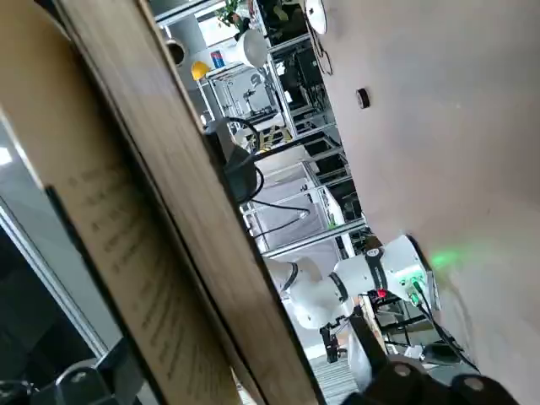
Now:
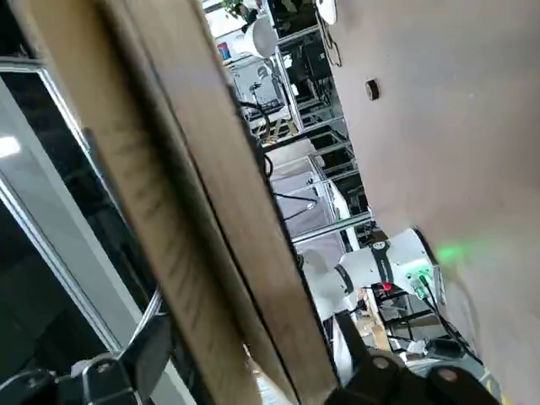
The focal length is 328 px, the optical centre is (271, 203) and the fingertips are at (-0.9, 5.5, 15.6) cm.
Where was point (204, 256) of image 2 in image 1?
[179, 275]
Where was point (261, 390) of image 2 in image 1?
[243, 402]
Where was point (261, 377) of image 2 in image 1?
[242, 390]
